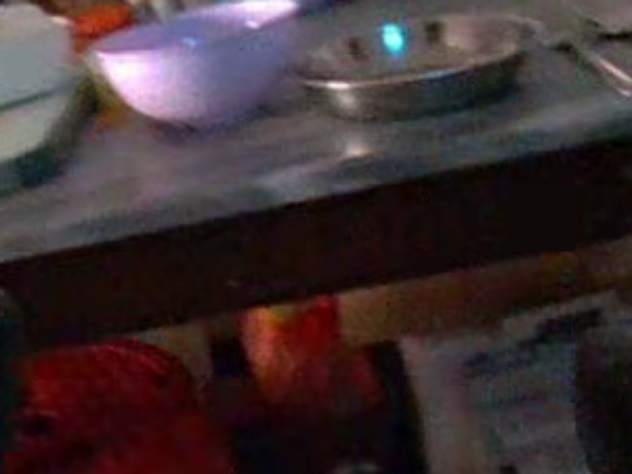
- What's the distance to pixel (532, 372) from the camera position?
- Approx. 102.2 centimetres.
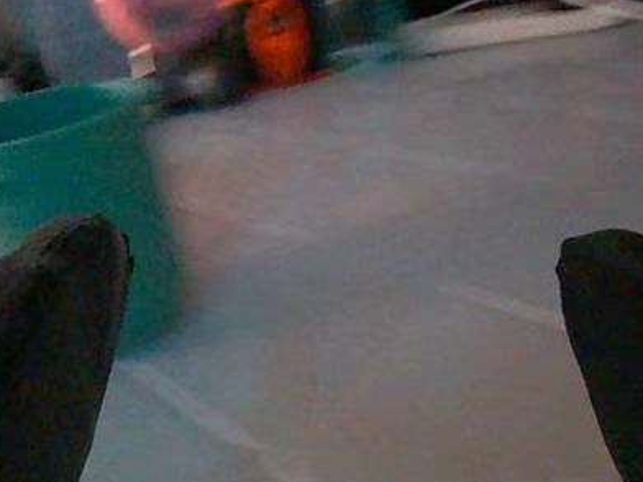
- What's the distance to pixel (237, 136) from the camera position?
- Approx. 48.8 centimetres.
